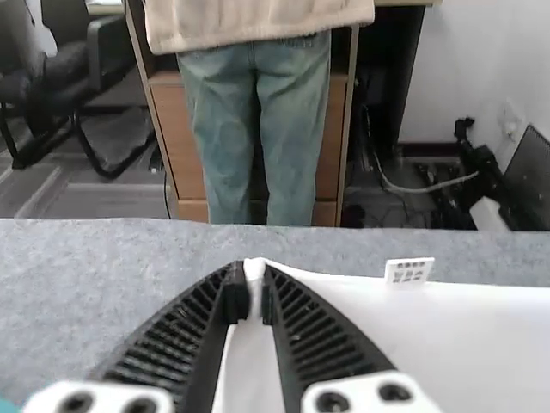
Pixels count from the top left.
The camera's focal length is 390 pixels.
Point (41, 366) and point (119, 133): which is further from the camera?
point (119, 133)

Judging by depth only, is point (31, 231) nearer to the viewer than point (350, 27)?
Yes.

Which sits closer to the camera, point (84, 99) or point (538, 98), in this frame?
point (538, 98)

